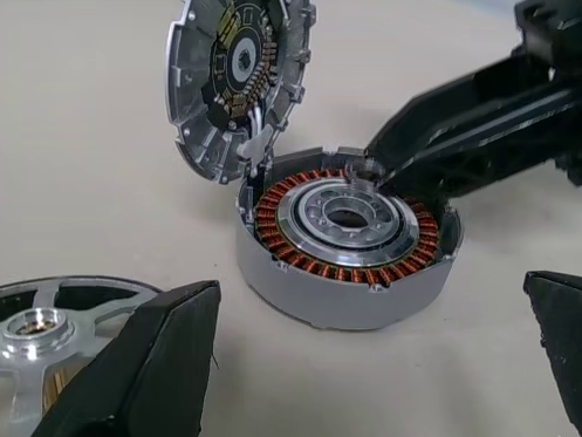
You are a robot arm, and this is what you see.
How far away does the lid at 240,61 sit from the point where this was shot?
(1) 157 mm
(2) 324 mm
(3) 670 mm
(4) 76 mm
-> 1
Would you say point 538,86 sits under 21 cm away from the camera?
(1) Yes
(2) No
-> 1
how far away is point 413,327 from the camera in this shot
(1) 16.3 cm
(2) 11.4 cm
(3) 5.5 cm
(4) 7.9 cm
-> 1
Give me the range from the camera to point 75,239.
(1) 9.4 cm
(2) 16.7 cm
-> 2
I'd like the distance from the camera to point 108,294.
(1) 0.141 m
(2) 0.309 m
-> 1
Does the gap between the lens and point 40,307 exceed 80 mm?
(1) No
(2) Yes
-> 2
